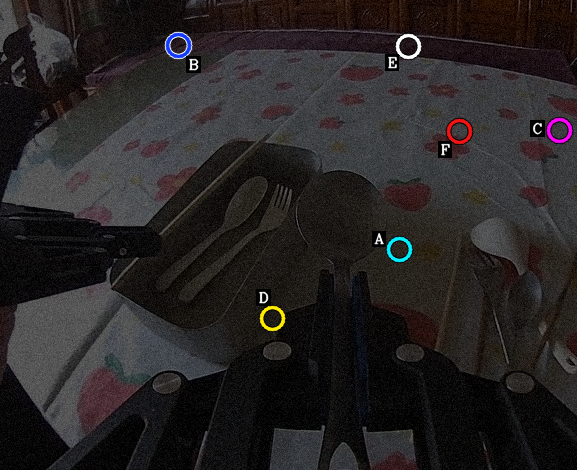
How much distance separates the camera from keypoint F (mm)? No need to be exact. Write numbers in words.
four hundred thirteen millimetres

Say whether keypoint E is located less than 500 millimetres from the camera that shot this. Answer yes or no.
no

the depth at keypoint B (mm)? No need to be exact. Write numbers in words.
one thousand four hundred forty millimetres

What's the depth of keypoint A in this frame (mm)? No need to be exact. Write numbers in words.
three hundred two millimetres

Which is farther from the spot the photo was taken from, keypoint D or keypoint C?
keypoint C

